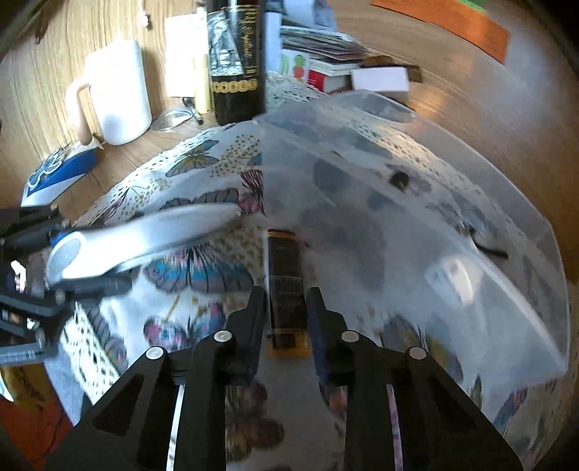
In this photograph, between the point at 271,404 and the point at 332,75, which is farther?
the point at 332,75

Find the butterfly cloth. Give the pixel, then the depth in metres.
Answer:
(203, 268), 0.134 metres

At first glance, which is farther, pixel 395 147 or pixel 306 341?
pixel 395 147

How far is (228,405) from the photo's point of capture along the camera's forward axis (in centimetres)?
8.9

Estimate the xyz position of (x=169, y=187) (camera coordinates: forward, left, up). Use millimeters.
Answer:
(169, 98, 45)

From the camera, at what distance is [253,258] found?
0.140 meters

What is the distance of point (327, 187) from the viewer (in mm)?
104

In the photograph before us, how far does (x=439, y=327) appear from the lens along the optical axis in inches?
4.57

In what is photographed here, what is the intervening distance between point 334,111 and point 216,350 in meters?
0.188

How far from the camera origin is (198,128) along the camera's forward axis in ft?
0.847

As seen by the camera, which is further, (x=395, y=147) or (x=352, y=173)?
(x=395, y=147)

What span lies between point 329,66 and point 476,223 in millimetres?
249

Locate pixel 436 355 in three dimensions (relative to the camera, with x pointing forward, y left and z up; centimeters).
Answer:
(10.5, -9.7, -7.4)

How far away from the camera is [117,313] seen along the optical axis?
10.7 centimetres

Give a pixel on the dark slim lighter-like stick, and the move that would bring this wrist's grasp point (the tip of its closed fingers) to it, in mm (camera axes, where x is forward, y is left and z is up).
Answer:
(285, 286), offset (-11, 1, 12)

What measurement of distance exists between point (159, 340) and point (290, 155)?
0.124m

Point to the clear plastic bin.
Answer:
[415,202]

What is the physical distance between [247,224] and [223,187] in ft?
0.143

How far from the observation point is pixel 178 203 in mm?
161

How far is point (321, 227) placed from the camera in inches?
5.22
